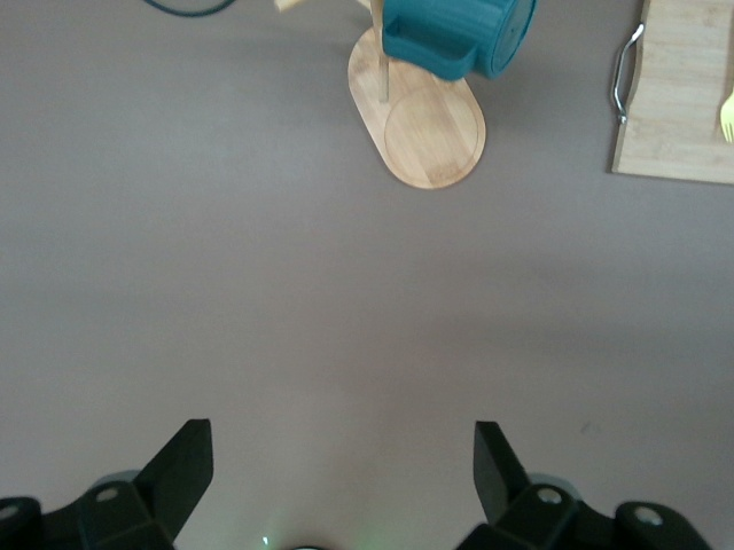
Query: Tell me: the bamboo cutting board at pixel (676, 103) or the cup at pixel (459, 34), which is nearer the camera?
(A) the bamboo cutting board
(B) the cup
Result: B
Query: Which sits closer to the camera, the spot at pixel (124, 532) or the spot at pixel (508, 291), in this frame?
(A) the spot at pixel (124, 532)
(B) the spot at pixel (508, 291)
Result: A
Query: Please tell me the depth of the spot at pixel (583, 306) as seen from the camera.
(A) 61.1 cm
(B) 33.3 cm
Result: A
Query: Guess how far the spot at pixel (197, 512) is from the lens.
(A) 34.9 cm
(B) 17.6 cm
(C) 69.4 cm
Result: C
